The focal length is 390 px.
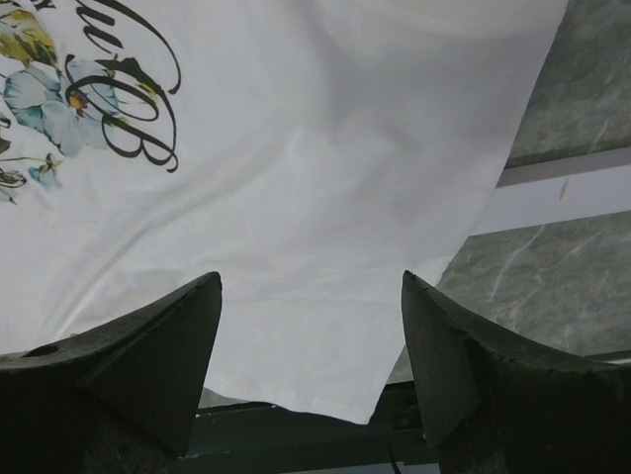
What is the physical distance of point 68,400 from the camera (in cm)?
6.3

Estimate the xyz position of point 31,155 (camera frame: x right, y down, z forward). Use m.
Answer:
(-0.170, -0.048, 0.233)

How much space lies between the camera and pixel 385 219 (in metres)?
0.233

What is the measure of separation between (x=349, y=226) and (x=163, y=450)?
0.167 metres

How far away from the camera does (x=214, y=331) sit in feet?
0.463

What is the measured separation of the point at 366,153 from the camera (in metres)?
0.214

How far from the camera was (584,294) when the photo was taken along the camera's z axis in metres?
0.266

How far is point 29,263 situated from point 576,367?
332 mm

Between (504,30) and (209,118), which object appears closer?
(504,30)

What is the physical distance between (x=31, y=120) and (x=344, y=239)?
19.4cm

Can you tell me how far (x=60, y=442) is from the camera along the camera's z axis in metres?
0.064

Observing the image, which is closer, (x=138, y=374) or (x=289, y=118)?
(x=138, y=374)

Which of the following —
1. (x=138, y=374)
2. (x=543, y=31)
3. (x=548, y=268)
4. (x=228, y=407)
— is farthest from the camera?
(x=228, y=407)

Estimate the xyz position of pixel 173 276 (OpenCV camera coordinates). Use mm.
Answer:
(-101, 28, 279)

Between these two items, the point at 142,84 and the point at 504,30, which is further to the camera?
the point at 142,84

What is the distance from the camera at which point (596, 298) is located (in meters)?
0.267

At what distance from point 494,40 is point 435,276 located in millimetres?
136

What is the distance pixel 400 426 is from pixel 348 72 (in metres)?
0.315

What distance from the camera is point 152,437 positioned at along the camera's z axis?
9.2 centimetres

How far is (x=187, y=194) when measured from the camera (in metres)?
0.240

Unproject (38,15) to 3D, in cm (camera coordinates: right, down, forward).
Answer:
(-13.5, -10.8, 19.0)

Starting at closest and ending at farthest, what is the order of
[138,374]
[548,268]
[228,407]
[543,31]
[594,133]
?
1. [138,374]
2. [543,31]
3. [594,133]
4. [548,268]
5. [228,407]

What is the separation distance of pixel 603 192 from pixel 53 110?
30.3 cm
